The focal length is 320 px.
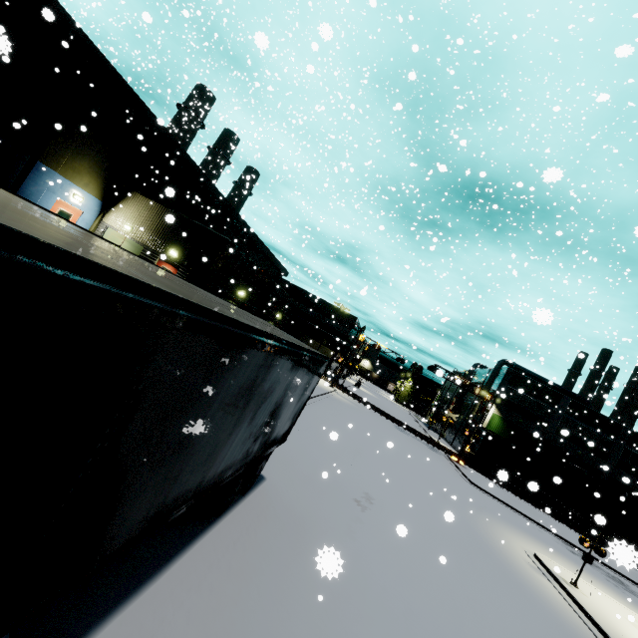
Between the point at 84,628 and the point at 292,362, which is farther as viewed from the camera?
the point at 292,362

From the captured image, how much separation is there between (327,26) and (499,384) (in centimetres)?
5306

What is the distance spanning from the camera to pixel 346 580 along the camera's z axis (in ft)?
23.2

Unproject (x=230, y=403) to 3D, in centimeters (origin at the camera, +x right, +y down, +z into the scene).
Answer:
(-116, 111, 420)

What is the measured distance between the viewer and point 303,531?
7949 mm

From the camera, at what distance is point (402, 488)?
16.0 m

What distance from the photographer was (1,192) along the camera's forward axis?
9.17ft

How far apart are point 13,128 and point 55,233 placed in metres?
18.4

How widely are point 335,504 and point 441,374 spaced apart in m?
6.58

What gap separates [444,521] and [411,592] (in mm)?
7960

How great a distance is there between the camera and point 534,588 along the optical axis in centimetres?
1286

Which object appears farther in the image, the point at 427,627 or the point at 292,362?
the point at 427,627

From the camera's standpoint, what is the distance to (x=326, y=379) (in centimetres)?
4547

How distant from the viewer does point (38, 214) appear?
271cm

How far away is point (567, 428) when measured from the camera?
45.1 m

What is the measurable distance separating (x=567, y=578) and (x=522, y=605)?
806 cm

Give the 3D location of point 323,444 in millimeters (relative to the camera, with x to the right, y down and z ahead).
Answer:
(225, 6287, 16031)

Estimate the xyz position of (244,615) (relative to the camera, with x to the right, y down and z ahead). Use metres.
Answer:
(-1.16, 4.62, 4.97)

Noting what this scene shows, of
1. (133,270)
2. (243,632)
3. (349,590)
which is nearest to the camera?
(133,270)

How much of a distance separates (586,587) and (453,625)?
14.7 meters

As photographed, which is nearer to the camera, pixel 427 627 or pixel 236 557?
pixel 236 557

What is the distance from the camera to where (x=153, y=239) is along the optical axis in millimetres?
17922

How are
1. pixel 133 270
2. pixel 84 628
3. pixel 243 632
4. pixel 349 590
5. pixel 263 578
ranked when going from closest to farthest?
pixel 133 270, pixel 84 628, pixel 243 632, pixel 263 578, pixel 349 590
